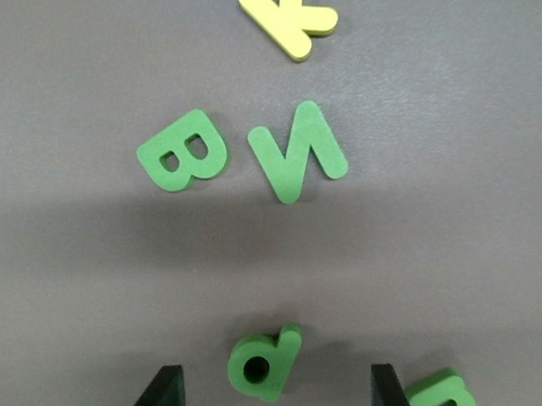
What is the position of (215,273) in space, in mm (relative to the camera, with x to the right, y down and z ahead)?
(-22, 29, 181)

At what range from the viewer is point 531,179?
0.168m

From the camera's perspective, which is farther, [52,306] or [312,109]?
[52,306]

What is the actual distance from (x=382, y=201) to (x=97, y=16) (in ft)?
0.426

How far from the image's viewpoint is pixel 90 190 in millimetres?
182

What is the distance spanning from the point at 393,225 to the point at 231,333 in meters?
0.079

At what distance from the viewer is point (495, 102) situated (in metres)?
0.166

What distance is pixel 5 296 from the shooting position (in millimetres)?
188

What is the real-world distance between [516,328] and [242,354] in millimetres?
113

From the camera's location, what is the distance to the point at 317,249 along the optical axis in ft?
0.580

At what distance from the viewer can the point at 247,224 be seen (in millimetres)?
178

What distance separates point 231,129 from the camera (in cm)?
17.5

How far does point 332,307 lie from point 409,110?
3.31 inches

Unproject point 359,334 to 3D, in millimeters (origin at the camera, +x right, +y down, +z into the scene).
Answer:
(37, 54, 179)

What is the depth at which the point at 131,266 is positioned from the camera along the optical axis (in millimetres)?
183

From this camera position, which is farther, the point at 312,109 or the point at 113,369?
the point at 113,369

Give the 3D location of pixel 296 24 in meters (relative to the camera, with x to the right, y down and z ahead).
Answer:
(0.010, -0.065, 0.163)

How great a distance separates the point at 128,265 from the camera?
183mm

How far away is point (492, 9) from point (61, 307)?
0.207 meters

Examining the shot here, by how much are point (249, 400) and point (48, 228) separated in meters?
0.108

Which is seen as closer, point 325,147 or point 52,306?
point 325,147
